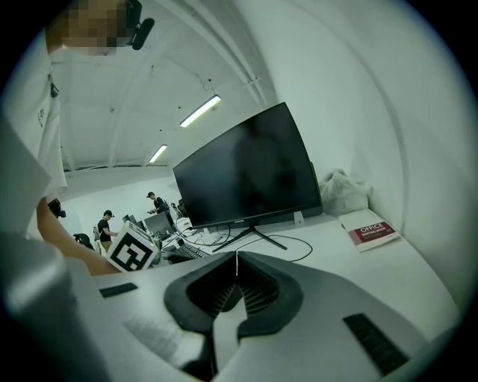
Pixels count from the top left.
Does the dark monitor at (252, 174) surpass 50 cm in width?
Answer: no
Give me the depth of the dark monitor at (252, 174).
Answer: approximately 38 cm
